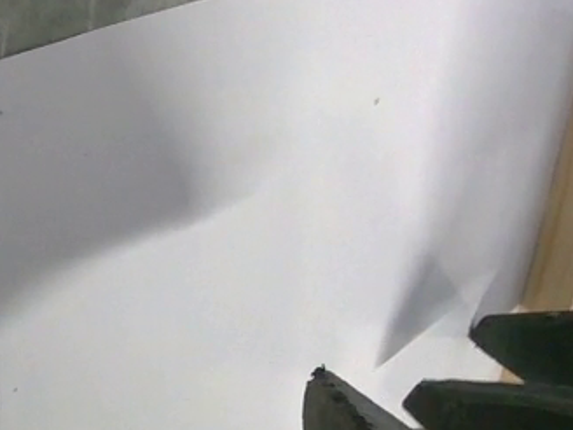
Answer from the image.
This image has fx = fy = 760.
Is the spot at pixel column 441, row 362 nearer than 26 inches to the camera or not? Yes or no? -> Yes
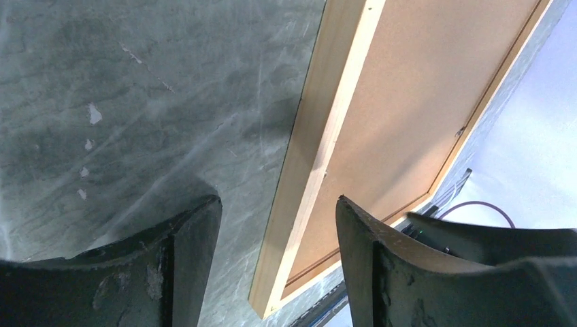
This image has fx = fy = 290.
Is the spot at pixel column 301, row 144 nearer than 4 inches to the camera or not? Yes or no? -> No
